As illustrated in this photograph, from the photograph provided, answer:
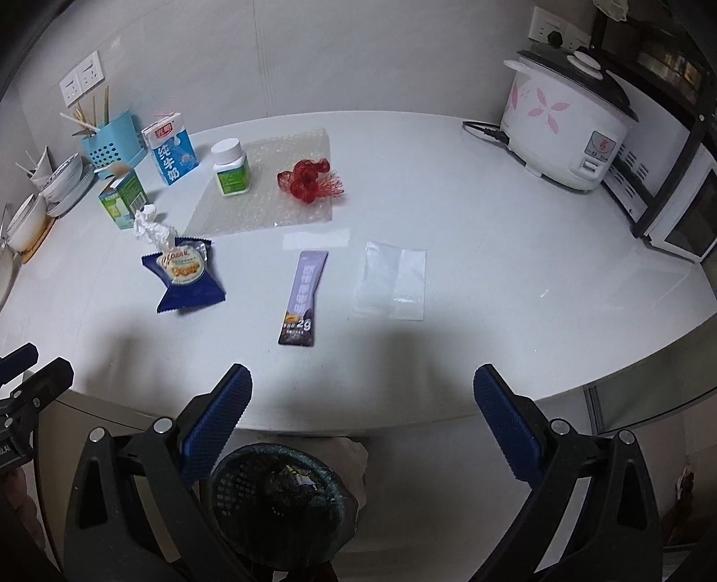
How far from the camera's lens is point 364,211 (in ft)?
1.00

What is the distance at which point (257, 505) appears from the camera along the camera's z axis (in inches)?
19.47

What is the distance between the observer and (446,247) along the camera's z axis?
0.921ft

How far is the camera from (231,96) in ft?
1.33

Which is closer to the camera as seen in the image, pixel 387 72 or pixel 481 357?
pixel 481 357

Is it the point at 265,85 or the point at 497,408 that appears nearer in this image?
the point at 497,408

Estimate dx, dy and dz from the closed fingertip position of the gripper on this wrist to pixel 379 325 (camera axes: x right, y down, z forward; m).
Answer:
(0.011, -0.008, 0.103)

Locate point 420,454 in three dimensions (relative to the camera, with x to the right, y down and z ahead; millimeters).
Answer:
(202, 594, 871)

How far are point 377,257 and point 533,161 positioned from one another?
1.125 ft

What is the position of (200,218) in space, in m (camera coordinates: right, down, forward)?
(-0.209, -0.093, 0.298)

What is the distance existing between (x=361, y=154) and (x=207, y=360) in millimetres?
340

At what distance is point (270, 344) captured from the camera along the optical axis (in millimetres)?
220

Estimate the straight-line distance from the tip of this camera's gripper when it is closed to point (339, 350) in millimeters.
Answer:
93

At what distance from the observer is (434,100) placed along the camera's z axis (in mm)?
454

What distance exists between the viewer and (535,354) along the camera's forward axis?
21.8 centimetres

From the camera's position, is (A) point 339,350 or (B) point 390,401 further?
(A) point 339,350

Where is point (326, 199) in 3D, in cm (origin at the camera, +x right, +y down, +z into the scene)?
(-4.6, -10.7, 30.9)

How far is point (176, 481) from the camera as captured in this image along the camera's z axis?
0.135 ft

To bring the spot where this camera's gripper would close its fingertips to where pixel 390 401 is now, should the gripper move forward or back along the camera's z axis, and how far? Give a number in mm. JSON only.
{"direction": "forward", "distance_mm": 69}

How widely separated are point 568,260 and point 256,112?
0.61m

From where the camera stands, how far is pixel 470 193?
0.34 meters

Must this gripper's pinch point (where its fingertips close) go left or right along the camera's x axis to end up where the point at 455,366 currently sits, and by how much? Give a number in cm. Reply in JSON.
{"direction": "right", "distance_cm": 7.3}

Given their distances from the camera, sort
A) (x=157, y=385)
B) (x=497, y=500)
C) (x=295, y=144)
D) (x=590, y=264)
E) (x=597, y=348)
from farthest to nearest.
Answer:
1. (x=497, y=500)
2. (x=295, y=144)
3. (x=590, y=264)
4. (x=597, y=348)
5. (x=157, y=385)

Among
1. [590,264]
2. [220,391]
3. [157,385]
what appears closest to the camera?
[220,391]

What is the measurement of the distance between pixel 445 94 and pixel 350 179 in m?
0.33

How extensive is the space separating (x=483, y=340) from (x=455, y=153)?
321 mm

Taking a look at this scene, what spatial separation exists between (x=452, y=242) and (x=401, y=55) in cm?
39.4
